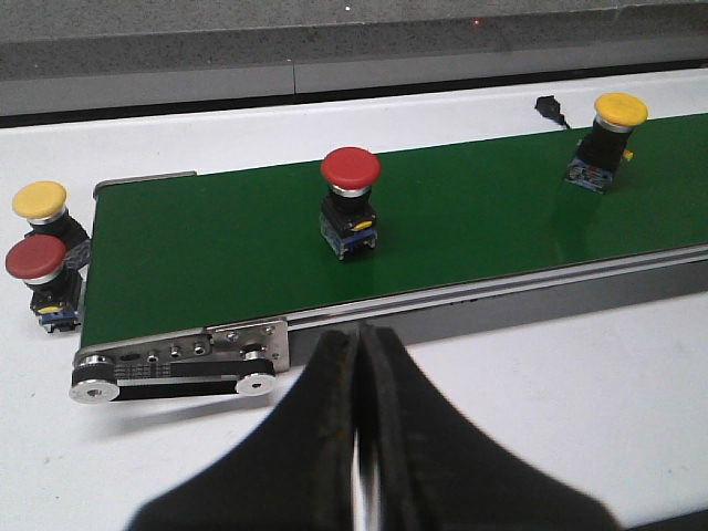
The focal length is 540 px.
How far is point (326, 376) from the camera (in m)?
0.097
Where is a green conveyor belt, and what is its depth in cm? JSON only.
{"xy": [219, 248], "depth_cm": 39.8}
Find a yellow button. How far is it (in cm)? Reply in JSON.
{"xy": [40, 199], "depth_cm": 41.7}
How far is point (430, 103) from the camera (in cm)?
64.3
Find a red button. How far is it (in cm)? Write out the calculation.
Position in the image: (352, 168)
Endpoints: (321, 168), (379, 168)
Size in pixels = 379 - 321 = 58 px
Actual size ≈ 3.7 cm
Depth = focal length * actual size / size in pixels = 540 * 3.7 / 58 = 34.4 cm
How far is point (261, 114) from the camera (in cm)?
61.7
